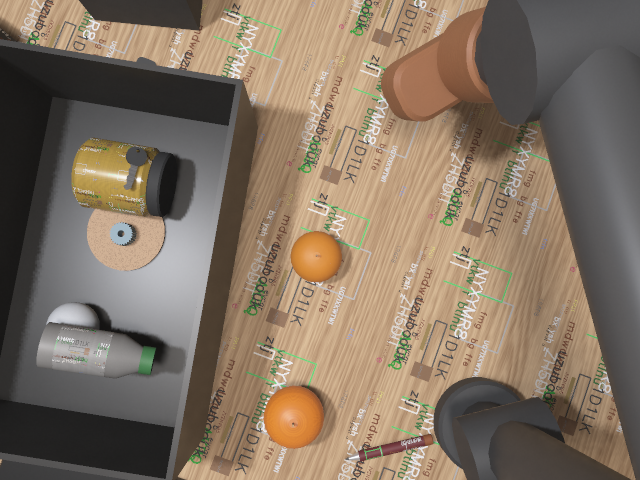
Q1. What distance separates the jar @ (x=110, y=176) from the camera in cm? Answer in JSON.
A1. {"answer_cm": 63.1}

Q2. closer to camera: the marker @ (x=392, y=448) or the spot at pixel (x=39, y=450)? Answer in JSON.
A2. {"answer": "spot at pixel (x=39, y=450)"}

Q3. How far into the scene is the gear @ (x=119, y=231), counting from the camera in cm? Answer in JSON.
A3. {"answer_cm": 69.0}

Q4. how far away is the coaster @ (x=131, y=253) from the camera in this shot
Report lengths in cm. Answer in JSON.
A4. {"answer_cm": 70.3}

